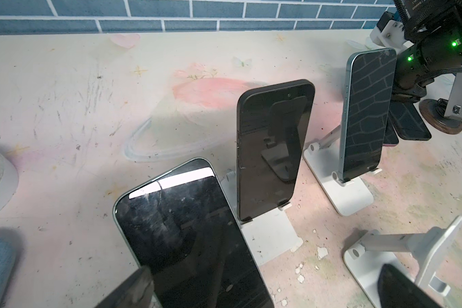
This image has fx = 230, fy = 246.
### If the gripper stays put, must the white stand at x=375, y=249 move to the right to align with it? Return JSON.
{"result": false}

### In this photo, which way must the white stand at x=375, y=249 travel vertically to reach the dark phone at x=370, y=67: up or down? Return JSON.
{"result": "up"}

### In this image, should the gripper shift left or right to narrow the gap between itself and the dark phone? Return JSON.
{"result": "right"}

